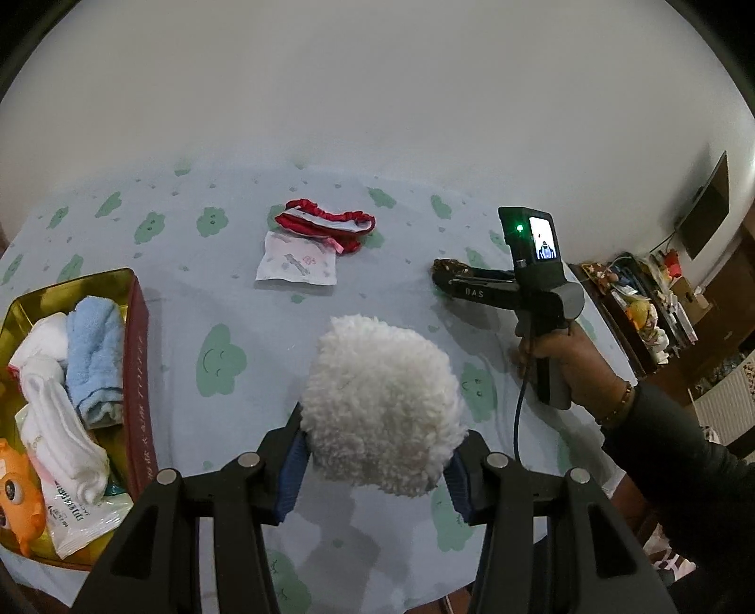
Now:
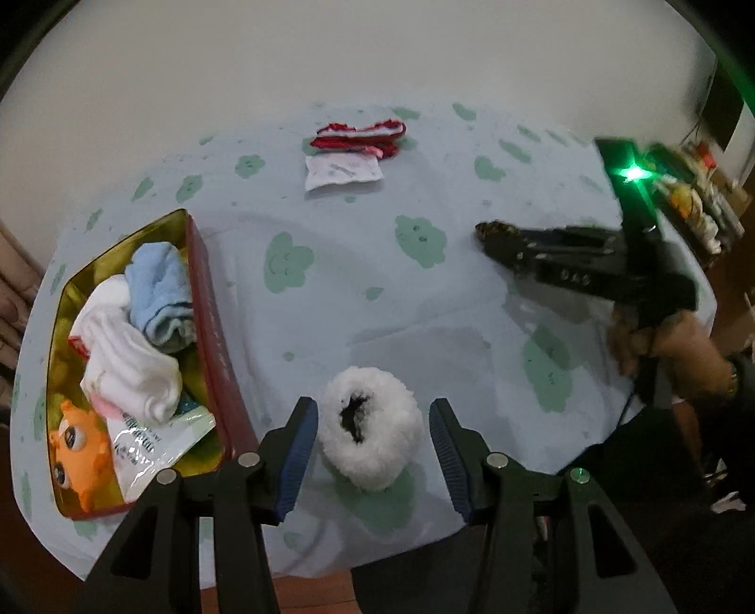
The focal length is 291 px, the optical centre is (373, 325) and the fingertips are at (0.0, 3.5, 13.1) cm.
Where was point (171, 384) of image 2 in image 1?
[100, 473]
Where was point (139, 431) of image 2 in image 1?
[70, 502]
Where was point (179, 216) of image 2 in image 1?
[126, 274]
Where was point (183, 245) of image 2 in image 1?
[126, 304]
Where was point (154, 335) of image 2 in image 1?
[86, 414]
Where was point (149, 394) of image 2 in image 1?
[81, 480]
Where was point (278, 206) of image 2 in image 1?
[227, 286]
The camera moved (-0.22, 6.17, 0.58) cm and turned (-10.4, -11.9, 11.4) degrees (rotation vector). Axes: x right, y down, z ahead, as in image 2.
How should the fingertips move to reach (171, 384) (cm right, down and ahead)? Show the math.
In image 1: (100, 473)
Lens distortion: too large to triangulate
Estimated depth ≈ 13.3 cm
Right of the camera ≈ -11.4 cm
Down from the camera ≈ 3.3 cm
From the fingertips = (right, down, depth) − fingertips = (-11.4, 3.3, 13.3) − (0.0, 3.5, 13.1) = (-11.4, -0.2, 0.2) cm
Between the fingers? no
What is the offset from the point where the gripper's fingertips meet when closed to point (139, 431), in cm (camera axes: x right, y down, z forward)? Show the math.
In image 1: (70, 502)
Lens distortion: too large to triangulate
Estimated depth ≈ 12.5 cm
Right of the camera ≈ -14.3 cm
Down from the camera ≈ 6.4 cm
From the fingertips = (right, down, depth) − fingertips = (-14.3, 6.4, 12.5) − (0.0, 3.5, 13.1) = (-14.3, 2.9, -0.6) cm
Between the fingers? no
